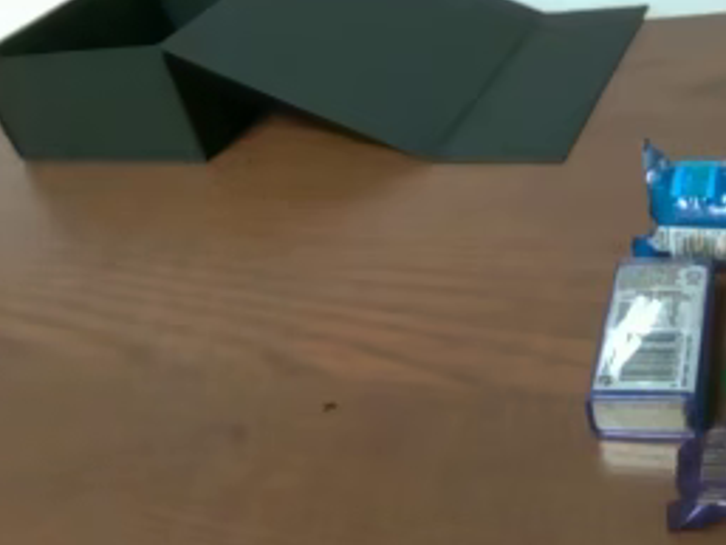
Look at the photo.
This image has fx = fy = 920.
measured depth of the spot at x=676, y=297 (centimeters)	32.7
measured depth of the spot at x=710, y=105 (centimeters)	47.7
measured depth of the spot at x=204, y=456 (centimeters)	37.6
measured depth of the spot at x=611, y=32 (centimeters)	58.2
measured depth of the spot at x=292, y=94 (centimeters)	53.6
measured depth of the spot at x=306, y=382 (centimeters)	39.2
